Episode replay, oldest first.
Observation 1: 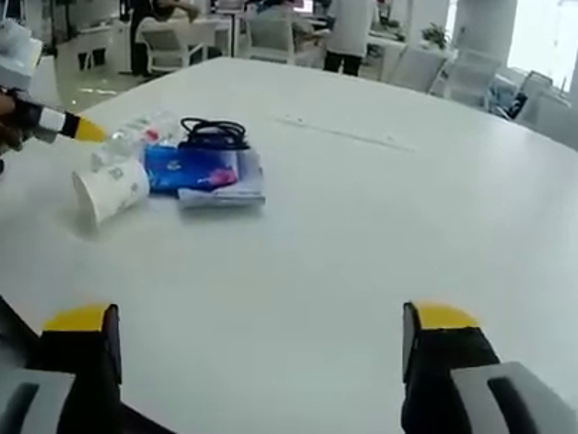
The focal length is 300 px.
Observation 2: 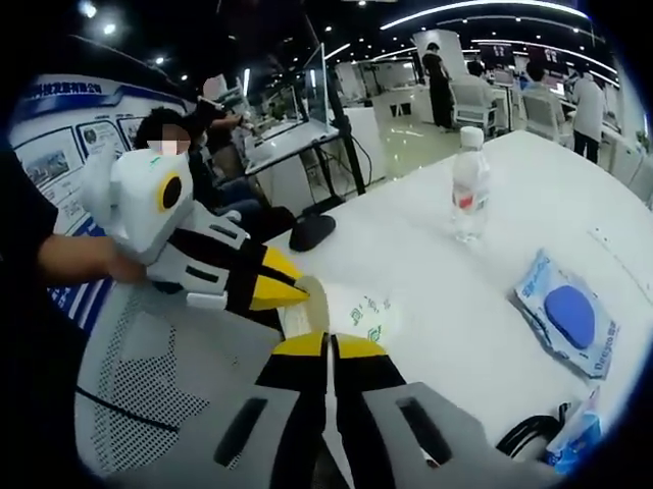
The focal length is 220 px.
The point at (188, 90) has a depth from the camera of 114.5 inches.
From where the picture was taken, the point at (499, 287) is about 8.8 inches away.
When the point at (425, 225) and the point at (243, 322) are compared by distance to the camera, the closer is the point at (243, 322).
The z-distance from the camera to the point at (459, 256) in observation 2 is 11.3 inches.
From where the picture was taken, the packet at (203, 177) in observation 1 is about 15.0 inches away.
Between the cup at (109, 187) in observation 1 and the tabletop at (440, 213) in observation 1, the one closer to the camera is the cup.
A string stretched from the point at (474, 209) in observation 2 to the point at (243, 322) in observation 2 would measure 13.6 inches.
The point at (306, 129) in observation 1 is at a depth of 23.4 inches.
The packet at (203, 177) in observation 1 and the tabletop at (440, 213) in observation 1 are 13.4 inches apart.
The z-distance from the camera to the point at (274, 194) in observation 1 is 15.9 inches.
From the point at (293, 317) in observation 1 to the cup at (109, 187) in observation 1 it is 9.7 inches.
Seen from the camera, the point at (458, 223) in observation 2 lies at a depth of 11.6 inches.
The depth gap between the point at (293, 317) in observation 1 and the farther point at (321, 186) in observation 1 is 6.7 inches.
